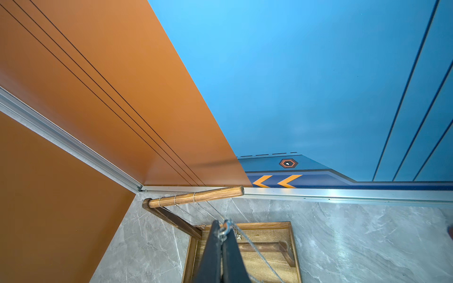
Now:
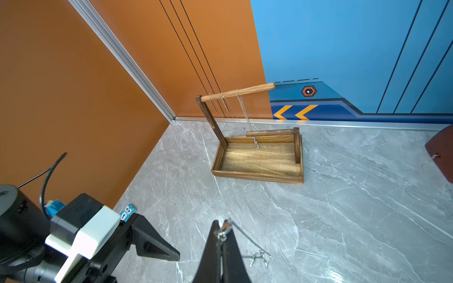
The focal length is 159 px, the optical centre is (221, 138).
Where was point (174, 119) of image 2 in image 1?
[140, 189]
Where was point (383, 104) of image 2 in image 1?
[379, 173]
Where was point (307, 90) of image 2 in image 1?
[286, 163]
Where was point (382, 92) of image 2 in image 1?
[376, 163]
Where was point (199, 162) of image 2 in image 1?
[167, 265]
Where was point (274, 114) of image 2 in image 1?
[253, 183]
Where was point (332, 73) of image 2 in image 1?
[312, 147]
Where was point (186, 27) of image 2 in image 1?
[125, 108]
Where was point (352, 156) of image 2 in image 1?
[361, 252]
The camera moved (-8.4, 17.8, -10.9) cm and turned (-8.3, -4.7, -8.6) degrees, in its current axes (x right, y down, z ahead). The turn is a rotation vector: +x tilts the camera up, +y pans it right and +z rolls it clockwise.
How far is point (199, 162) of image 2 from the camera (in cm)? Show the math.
Same point in image 1: (167, 265)
Lens distortion: small, but non-square pixels can throw off triangulation
Depth by eye: about 68.4 cm
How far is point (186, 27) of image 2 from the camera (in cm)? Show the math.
Same point in image 1: (125, 108)
Lens distortion: small, but non-square pixels can throw off triangulation
Depth by eye: about 53.1 cm
